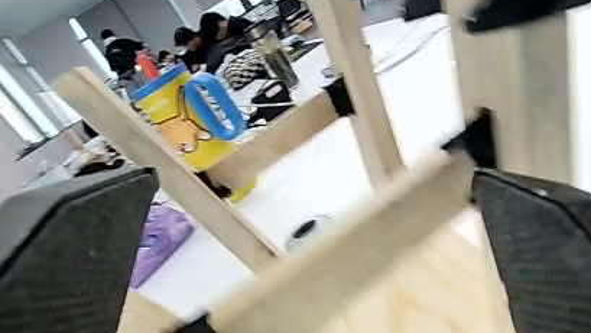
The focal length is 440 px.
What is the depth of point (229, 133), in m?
0.623
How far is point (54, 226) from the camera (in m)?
0.063
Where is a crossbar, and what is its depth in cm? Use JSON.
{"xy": [328, 262], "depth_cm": 15.6}
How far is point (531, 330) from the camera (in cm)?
7.7
